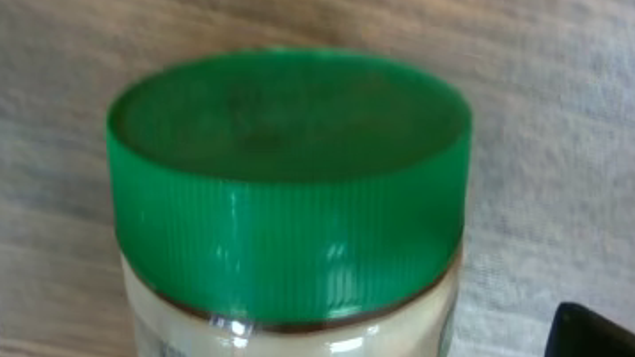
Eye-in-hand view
What's the distance to the green lid from the camera position (mm)? Number only. 81
What planar nudge makes the fingers point straight at the green lid (mm)? 0 to the left / 26 up
